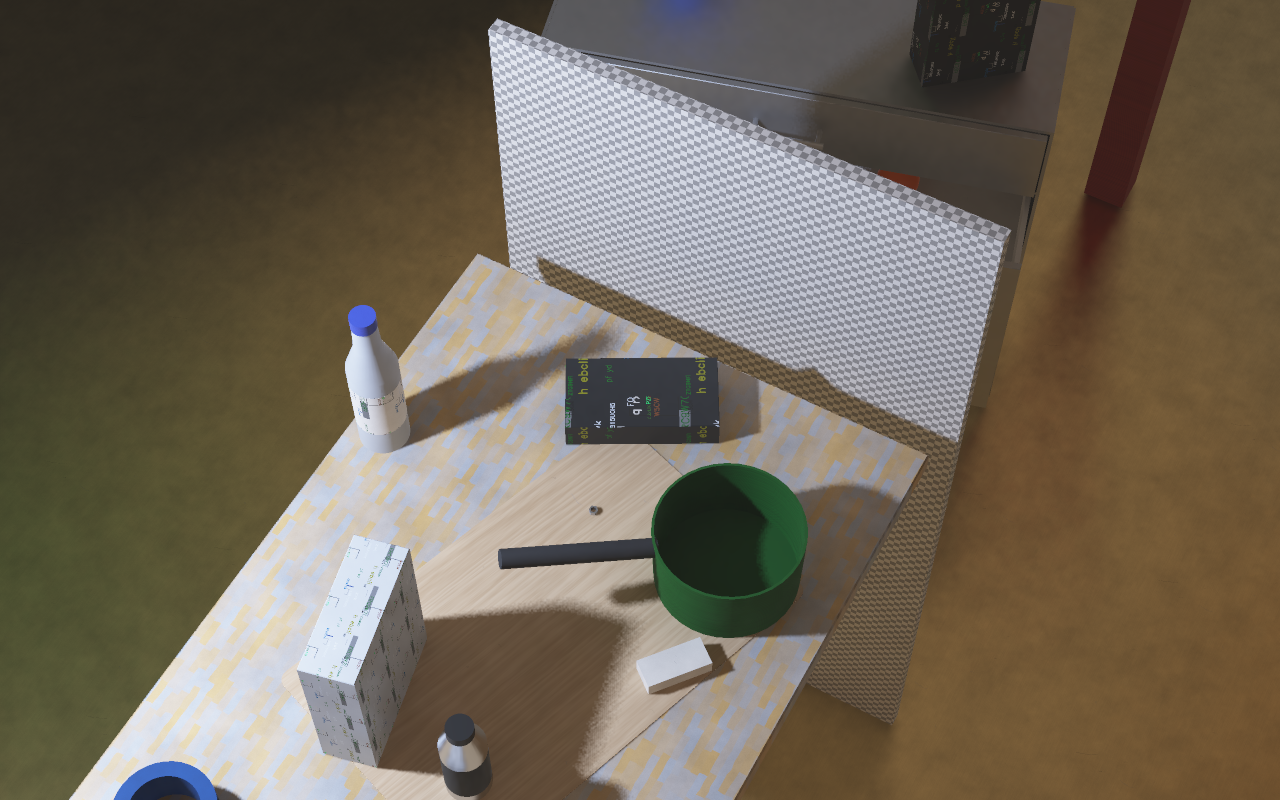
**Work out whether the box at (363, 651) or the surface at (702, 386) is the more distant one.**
the surface at (702, 386)

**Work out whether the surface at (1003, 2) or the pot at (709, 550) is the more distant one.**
the surface at (1003, 2)

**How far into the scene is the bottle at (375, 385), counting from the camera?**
~7.5 feet

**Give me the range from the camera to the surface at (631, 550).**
~7.3 feet

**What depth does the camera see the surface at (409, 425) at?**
~7.9 feet

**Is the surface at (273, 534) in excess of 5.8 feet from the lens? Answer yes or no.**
yes

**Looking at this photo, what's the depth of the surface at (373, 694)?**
~6.9 feet

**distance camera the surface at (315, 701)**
~6.9 feet

